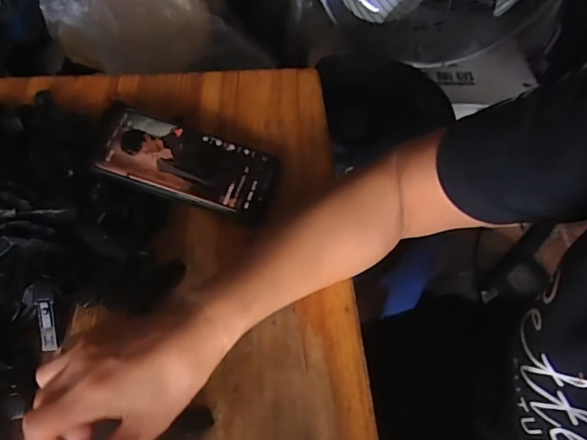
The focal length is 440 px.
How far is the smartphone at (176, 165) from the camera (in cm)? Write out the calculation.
Opposite edges: (106, 135), (273, 196)
Actual span across the view ≈ 16.2 cm
Apparent span = √((273 - 106)² + (196 - 135)²) = 178 px
Depth = focal length × actual span / apparent span = 440 × 16.2 / 178 = 40.0 cm
